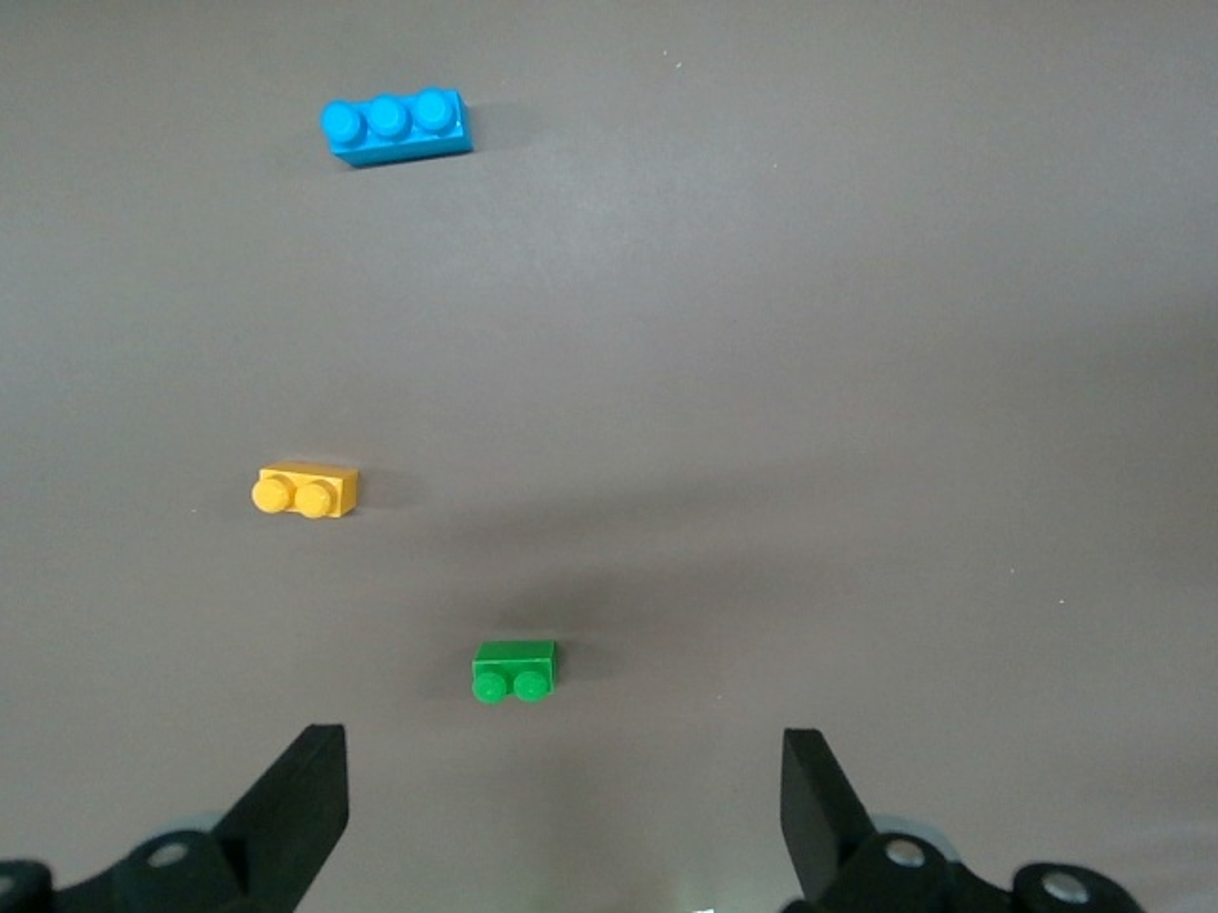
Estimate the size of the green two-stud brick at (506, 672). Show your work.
Real size ≈ 6.6 cm
Edges: (472, 672), (556, 672)
Apparent size = 556 − 472 = 84 px
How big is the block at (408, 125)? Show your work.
Real size ≈ 9.7 cm
Edges: (326, 136), (467, 118)
Apparent size = √((467 − 326)² + (136 − 118)²) = 142 px
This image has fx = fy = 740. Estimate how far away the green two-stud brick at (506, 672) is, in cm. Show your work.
Distance from the camera = focal length × real size / apparent size = 740 × 6.6 / 84 = 58.1 cm
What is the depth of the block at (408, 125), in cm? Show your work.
Distance from the camera = focal length × real size / apparent size = 740 × 9.7 / 142 = 50.5 cm
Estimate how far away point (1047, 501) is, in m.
0.602
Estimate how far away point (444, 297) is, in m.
0.569
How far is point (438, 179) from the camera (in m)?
0.554
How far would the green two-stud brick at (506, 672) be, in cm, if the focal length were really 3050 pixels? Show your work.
Distance from the camera = focal length × real size / apparent size = 3050 × 6.6 / 84 = 239.6 cm
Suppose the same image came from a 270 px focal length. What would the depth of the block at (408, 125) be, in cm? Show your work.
Distance from the camera = focal length × real size / apparent size = 270 × 9.7 / 142 = 18.4 cm
